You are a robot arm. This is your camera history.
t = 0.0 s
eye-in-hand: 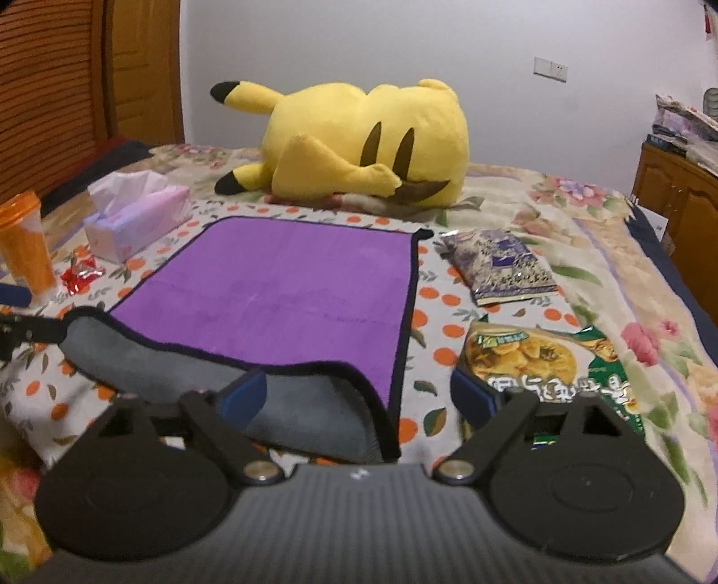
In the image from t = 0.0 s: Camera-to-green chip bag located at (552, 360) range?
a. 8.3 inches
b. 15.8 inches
a.
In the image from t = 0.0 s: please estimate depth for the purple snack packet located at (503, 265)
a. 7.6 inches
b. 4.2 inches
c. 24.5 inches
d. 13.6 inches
d.
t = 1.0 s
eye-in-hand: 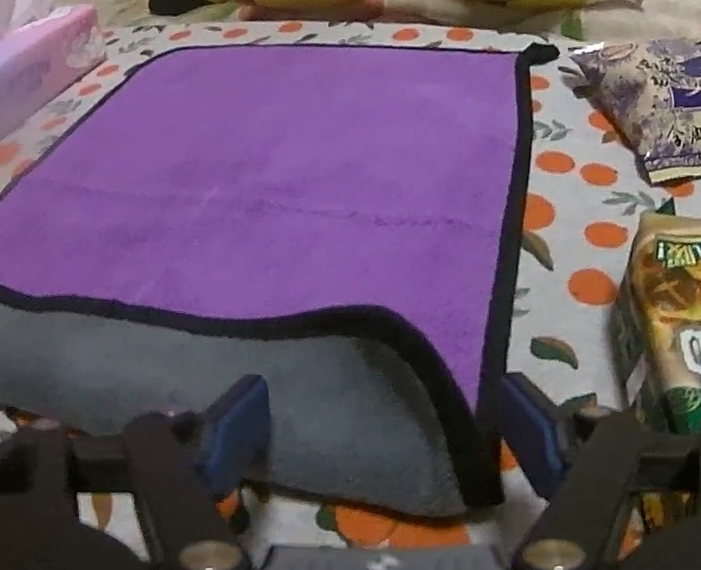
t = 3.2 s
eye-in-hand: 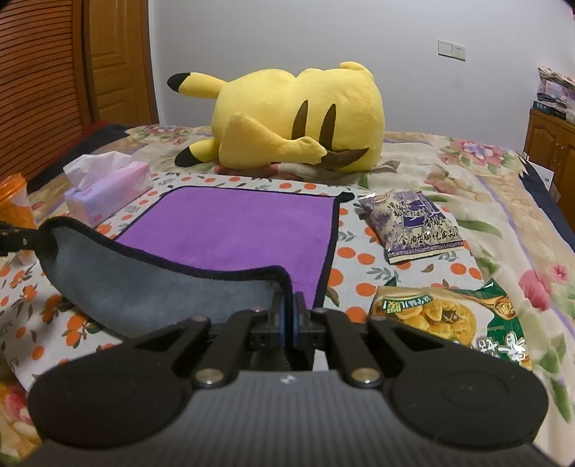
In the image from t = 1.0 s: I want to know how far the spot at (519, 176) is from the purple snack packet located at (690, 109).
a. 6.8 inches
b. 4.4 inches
b.
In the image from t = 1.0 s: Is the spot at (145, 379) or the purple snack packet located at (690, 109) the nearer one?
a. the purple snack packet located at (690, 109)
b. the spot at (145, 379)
b.
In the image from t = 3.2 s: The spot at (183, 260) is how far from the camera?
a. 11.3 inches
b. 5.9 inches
a.
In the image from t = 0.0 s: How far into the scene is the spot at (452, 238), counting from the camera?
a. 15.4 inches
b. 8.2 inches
a.
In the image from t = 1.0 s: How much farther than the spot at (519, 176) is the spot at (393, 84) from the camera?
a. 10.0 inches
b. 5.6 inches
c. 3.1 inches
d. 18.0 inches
c.
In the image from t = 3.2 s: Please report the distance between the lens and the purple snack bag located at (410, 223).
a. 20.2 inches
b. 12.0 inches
b.
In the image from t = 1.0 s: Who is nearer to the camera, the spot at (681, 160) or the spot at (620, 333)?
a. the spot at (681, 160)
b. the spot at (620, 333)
b.
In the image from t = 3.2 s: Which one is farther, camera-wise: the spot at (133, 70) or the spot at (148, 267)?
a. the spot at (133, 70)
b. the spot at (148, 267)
a.
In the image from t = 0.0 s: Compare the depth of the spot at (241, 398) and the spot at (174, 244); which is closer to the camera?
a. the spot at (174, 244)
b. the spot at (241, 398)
b.
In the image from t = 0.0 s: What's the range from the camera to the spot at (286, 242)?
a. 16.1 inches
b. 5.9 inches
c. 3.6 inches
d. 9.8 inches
a.
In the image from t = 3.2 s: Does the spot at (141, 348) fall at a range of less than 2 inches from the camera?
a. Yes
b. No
b.
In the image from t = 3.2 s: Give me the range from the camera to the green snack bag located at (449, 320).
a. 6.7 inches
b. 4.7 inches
a.
